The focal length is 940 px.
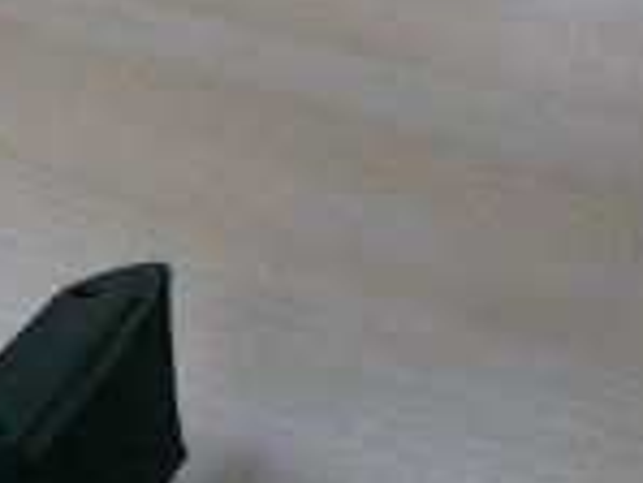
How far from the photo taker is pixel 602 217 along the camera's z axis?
5.01 inches

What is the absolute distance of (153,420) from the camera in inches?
3.46

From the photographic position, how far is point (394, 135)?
0.138 meters

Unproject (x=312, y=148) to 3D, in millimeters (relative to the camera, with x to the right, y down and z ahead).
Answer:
(-1, -13, 138)

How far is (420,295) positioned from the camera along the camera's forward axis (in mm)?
123

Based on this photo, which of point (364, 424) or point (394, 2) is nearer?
point (364, 424)

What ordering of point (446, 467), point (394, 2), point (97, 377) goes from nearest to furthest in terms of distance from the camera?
1. point (97, 377)
2. point (446, 467)
3. point (394, 2)

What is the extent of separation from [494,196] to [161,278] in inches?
2.23

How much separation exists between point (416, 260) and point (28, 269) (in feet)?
0.175

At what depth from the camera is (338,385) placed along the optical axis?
117mm

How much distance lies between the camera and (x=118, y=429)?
0.260 feet

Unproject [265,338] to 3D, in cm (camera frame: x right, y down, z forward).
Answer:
(-0.7, 1.3, 12.2)

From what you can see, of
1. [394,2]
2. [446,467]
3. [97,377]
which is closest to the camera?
[97,377]

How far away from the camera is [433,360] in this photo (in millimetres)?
118

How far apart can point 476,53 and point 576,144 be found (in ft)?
0.074

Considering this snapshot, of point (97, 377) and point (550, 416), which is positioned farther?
point (550, 416)

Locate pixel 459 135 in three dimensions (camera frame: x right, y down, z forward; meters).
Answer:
(0.020, -0.015, 0.137)

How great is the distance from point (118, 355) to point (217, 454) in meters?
0.038

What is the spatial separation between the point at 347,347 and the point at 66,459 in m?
0.055

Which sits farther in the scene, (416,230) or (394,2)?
(394,2)

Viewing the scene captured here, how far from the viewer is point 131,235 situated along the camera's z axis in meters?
0.133

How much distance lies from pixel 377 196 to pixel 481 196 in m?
0.015

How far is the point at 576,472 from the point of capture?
10.8 centimetres
